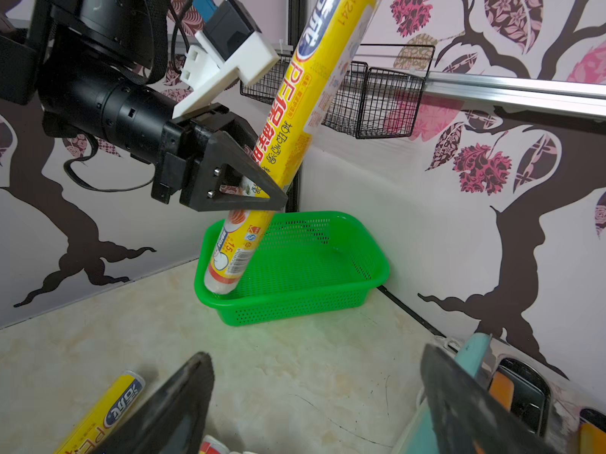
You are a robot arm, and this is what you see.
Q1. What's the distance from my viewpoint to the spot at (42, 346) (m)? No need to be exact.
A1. about 0.46 m

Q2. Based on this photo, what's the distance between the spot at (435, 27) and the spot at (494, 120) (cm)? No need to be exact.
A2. about 17 cm

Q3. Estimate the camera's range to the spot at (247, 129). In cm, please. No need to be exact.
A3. about 25 cm

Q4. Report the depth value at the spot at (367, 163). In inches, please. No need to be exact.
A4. about 23 in

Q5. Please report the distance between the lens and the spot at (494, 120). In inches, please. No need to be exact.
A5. about 15 in

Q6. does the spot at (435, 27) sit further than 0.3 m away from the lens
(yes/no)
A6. yes

